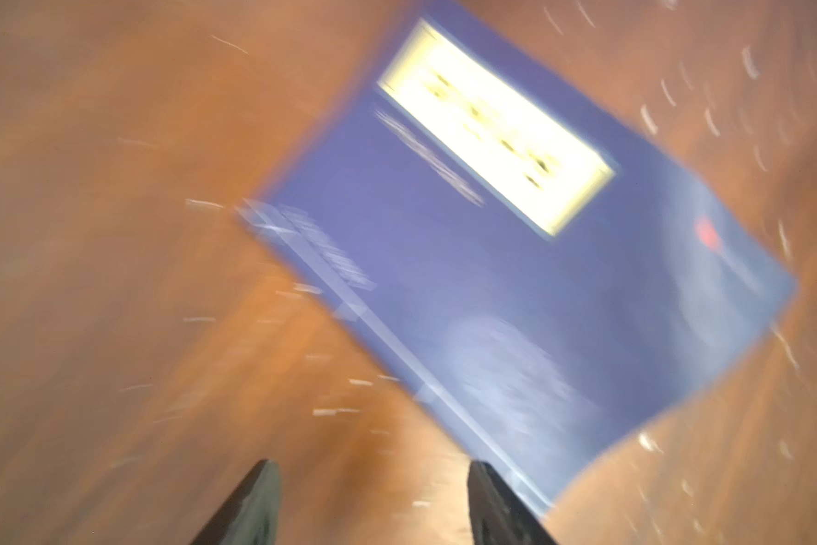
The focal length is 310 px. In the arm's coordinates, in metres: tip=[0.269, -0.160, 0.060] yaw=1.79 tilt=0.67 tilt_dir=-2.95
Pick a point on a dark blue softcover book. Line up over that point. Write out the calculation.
Dark blue softcover book: pixel (541, 272)
Spot straight below the gripper: (372, 424)
Error right in the picture ≈ 0.084 m
Error up in the picture ≈ 0.064 m
Picture right, in the arm's axes = (cos(yaw), sin(yaw)) = (cos(1.79), sin(1.79)) = (-0.217, 0.976)
Picture up, in the arm's axes = (-sin(yaw), cos(yaw)) = (-0.976, -0.217)
Move = error right * picture right + error up * picture up = 0.084 * (-0.217, 0.976) + 0.064 * (-0.976, -0.217) = (-0.081, 0.068) m
Goal = tip + move = (0.269, -0.160) + (-0.081, 0.068) = (0.188, -0.092) m
Length of the move = sqrt((-0.081)^2 + 0.068^2) = 0.106 m
Lined up to begin with (within 0.02 m)? 0.106 >= 0.02, so no
